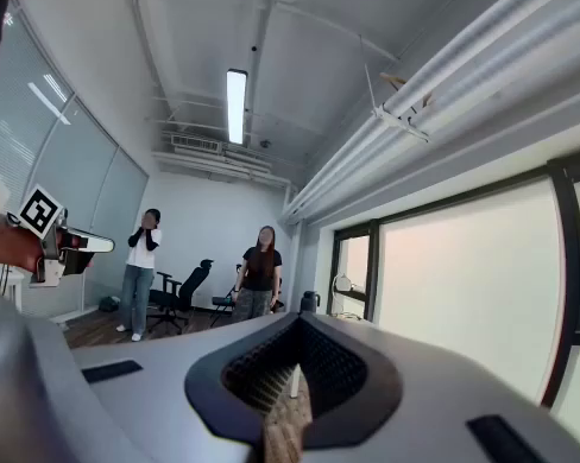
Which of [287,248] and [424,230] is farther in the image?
[287,248]

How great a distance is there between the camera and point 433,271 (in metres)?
1.179

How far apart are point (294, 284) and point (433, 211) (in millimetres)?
2517

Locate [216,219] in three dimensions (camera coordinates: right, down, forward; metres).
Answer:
(-1.450, -0.243, 3.449)

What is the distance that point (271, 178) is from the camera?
3.343m

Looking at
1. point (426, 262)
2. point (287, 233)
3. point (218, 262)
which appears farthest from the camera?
point (287, 233)

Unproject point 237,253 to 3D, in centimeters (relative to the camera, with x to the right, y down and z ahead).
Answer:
(-103.6, 43.1, 345.7)

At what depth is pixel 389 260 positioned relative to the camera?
5.588ft

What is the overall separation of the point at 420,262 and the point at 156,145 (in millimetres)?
4459

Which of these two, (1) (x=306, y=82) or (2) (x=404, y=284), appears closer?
(2) (x=404, y=284)

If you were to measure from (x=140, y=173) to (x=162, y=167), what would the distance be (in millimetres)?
633

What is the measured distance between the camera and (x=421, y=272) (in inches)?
50.98

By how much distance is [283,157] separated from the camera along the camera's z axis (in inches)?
134.41

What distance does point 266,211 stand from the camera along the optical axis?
3.707 meters

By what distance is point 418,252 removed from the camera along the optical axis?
4.437 ft

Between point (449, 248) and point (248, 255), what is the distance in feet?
6.500

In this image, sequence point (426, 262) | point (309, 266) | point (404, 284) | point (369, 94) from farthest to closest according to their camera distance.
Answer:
point (309, 266) → point (369, 94) → point (404, 284) → point (426, 262)

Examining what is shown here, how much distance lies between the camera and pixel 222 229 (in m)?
3.450

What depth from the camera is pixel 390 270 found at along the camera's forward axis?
1.661 m

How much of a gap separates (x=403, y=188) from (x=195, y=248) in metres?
3.462

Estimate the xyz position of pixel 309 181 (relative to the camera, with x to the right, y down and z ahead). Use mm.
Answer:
(361, -948, 3268)

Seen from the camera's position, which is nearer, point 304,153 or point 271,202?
point 304,153

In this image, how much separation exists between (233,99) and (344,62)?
1257 mm
